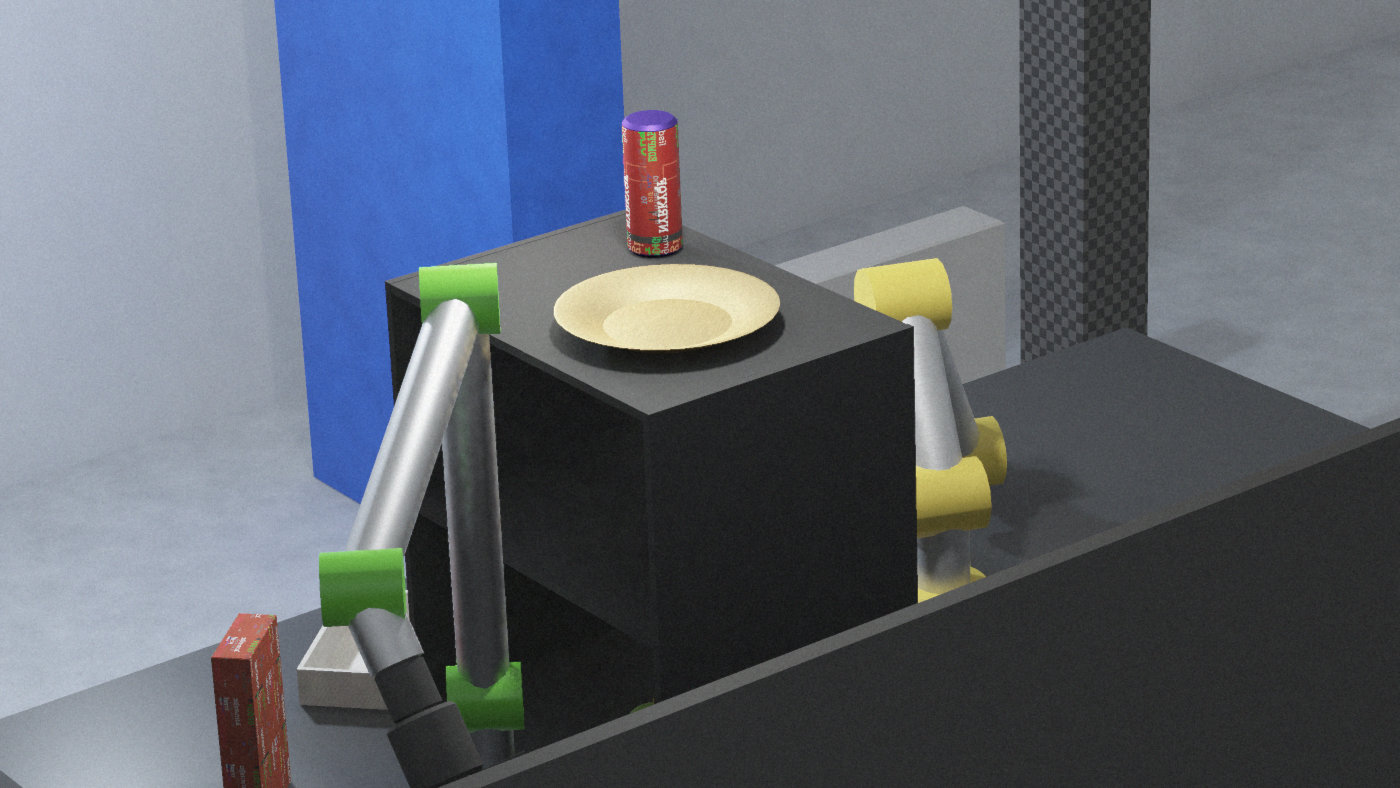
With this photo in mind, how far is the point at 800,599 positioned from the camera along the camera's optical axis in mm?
3556

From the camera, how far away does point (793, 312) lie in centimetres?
358.2

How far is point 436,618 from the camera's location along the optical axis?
3.84 metres

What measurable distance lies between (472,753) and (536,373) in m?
0.72

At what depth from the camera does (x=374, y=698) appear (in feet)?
12.68

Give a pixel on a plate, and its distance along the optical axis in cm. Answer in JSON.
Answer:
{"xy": [666, 307], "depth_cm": 359.4}

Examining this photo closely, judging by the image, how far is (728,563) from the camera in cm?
348.8

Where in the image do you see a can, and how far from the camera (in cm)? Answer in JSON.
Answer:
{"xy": [652, 183], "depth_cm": 368.7}

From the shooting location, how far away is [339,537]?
5.82 metres

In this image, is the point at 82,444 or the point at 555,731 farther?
the point at 82,444

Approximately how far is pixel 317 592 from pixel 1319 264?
1.99 metres

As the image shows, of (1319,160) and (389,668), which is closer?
(389,668)

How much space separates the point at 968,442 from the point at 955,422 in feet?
0.13

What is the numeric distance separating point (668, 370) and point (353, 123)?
2.24 metres

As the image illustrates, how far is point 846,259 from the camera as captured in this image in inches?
224.14

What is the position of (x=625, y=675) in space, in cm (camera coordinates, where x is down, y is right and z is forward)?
(28.2, -7.5, 389.5)

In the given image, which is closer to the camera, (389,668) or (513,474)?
(389,668)

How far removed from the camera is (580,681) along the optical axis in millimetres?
3887

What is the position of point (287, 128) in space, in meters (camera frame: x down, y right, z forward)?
(-0.395, -0.614, 5.788)
